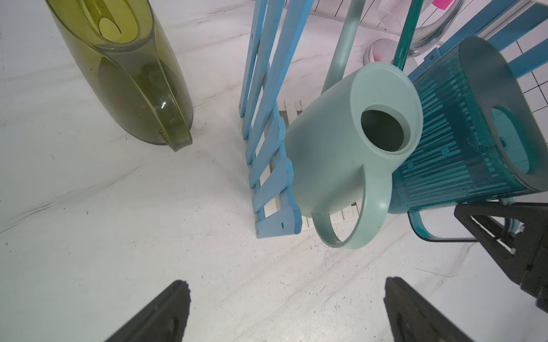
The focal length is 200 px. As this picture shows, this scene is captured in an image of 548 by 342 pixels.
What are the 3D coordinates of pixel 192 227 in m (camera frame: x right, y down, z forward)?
(-0.111, 0.073, 0.279)

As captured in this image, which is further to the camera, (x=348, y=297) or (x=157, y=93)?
(x=348, y=297)

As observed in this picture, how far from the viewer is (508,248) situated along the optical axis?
0.639ft

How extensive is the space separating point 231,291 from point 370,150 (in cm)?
23.9

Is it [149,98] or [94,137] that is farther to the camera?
[94,137]

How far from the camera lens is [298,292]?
0.296 meters

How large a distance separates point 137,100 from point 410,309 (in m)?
0.243

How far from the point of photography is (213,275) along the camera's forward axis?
271mm

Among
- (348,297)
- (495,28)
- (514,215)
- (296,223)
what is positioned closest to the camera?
(296,223)

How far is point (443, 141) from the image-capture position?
0.710 feet

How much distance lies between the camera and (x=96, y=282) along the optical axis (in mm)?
236

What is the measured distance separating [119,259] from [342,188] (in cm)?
27.4

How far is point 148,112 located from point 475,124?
0.318m

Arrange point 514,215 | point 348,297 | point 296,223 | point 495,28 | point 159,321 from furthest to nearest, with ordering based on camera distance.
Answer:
point 348,297 > point 495,28 > point 514,215 > point 296,223 > point 159,321

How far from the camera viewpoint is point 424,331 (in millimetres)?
68

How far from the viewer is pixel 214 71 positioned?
35.0 centimetres

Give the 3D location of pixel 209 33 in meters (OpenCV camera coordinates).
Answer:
(-0.115, -0.233, 0.367)

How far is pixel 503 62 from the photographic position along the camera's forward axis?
0.219 meters

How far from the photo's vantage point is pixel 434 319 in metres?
0.067

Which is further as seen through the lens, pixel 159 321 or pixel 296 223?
pixel 296 223

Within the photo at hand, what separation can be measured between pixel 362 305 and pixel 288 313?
123 millimetres

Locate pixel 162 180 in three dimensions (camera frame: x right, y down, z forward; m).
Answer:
(-0.155, 0.013, 0.283)

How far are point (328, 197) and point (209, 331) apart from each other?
216 mm
